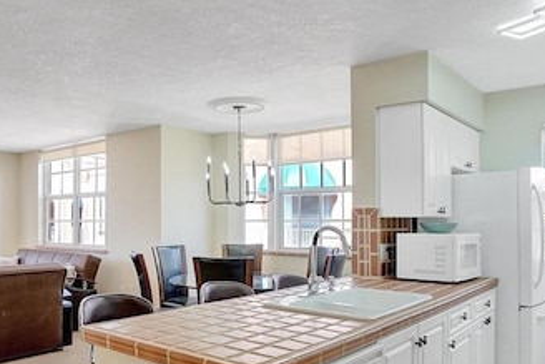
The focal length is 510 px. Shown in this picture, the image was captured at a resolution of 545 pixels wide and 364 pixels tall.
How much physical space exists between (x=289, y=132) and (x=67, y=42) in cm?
360

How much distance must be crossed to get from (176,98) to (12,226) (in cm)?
501

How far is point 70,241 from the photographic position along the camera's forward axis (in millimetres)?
7447

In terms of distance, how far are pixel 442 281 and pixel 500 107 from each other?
1989mm

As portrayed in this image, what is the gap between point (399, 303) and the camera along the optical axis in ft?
8.98

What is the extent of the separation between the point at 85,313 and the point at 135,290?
12.5ft

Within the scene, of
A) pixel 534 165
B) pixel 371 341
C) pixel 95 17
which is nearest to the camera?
pixel 371 341

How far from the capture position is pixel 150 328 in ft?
6.41

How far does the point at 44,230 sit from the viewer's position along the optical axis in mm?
7846

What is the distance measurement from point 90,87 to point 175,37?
1431 millimetres

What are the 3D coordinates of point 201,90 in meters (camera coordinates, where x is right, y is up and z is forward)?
(-0.64, 0.79, 4.50)

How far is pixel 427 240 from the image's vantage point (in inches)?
140

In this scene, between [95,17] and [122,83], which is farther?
[122,83]

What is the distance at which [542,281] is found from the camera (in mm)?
3886

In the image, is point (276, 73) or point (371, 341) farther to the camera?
point (276, 73)

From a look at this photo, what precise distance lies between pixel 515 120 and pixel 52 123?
15.6 feet

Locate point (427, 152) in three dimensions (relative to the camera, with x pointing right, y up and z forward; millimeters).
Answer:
(1010, 188, 3632)

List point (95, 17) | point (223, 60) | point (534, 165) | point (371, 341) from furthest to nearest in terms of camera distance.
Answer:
point (534, 165) > point (223, 60) > point (95, 17) > point (371, 341)

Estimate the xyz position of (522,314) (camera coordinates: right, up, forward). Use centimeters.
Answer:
(169, -93, 375)

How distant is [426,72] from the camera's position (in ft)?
11.9

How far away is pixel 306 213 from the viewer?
6255 mm

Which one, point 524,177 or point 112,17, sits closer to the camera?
point 112,17

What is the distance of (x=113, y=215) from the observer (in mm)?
6583
